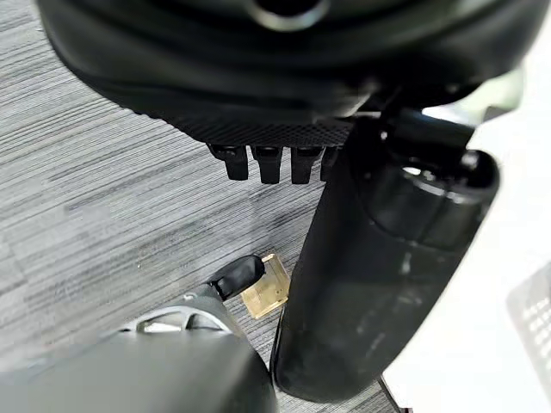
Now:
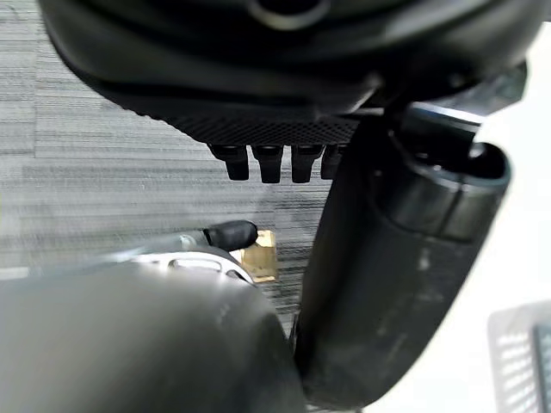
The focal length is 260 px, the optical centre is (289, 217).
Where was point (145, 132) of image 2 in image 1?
[116, 212]
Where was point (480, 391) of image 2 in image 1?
[520, 371]
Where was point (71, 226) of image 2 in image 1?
[92, 329]
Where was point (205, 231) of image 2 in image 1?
[213, 282]
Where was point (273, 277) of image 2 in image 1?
hidden
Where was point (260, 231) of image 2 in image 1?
[264, 259]
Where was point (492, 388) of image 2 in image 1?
[529, 362]
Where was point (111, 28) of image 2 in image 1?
on the gripper
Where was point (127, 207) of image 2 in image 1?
[133, 290]
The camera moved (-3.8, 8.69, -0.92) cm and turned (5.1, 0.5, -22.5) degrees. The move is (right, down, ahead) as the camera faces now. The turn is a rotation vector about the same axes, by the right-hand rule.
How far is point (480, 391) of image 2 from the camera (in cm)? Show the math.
Match in image 1: (520, 371)
Lens distortion: small
Without the rotation = (520, 371) rotated by (-5.1, -0.5, 22.5) degrees = (447, 486)
Disparity in y = 486 − 391 = 95 px
Pixels from centre = 486 − 217 = 269 px
Depth = (focal length × move down − pixels from centre × move ahead) ÷ disparity = (260 × 8.69 − 269 × (-0.92)) ÷ 95 = (2259.4 − (-247.48)) ÷ 95 = 2506.88 ÷ 95 = 26.4 cm
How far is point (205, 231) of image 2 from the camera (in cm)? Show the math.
Match in image 1: (213, 282)
Lens distortion: small
Without the rotation = (213, 282) rotated by (-5.1, -0.5, 22.5) degrees = (185, 271)
Disparity in y = 271 − 231 = 40 px
Pixels from centre = 271 − 217 = 54 px
Depth = (focal length × move down − pixels from centre × move ahead) ÷ disparity = (260 × 8.69 − 54 × (-0.92)) ÷ 40 = (2259.4 − (-49.68)) ÷ 40 = 2309.08 ÷ 40 = 57.7 cm
